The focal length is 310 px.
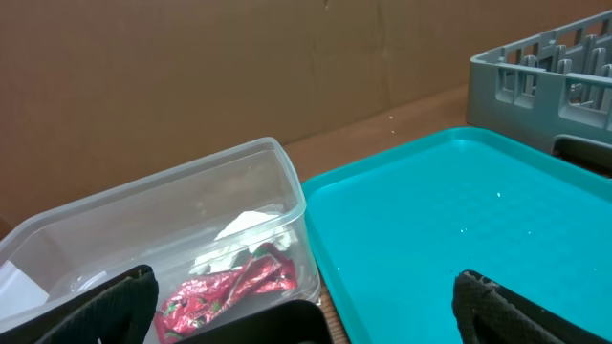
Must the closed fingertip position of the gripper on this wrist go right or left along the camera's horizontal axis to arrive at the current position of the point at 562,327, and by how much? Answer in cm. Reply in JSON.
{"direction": "right", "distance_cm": 5.2}

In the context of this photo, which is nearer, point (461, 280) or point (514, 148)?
point (461, 280)

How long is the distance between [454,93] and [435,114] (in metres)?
0.107

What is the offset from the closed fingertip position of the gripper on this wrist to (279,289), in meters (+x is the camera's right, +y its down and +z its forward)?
(-0.026, 0.080, 0.208)

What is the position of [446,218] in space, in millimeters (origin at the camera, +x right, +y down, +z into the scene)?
(153, 50, 341)

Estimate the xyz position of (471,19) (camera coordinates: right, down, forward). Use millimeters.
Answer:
(330, -307, 616)

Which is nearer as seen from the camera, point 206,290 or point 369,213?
point 206,290

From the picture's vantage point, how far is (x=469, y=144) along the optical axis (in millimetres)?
456

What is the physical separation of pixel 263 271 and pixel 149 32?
16.79 inches

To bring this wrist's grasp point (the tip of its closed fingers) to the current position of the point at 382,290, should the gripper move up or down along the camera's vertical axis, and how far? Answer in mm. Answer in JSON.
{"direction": "down", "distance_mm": 75}

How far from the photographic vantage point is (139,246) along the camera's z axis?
16.19 inches

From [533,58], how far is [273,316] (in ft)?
1.627

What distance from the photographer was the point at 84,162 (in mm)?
556

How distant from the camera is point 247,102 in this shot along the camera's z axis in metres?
0.577

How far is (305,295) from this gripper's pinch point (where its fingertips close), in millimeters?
212

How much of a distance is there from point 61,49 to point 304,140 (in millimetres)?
422

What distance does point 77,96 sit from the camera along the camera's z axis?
0.507m

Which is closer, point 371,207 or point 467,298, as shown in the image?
point 467,298

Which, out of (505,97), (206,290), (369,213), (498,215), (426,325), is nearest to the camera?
(426,325)

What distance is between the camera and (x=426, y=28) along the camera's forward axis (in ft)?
1.966

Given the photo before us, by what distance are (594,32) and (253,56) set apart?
60.1cm

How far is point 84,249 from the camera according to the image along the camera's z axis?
0.393 meters

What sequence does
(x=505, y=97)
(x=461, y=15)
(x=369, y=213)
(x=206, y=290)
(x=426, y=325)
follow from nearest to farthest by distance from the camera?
(x=426, y=325)
(x=206, y=290)
(x=369, y=213)
(x=505, y=97)
(x=461, y=15)

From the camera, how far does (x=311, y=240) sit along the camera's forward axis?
0.365 meters

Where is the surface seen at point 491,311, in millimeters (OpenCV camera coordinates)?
(46, 35, 77)

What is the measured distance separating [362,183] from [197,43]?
1.169ft

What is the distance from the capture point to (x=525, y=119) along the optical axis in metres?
0.412
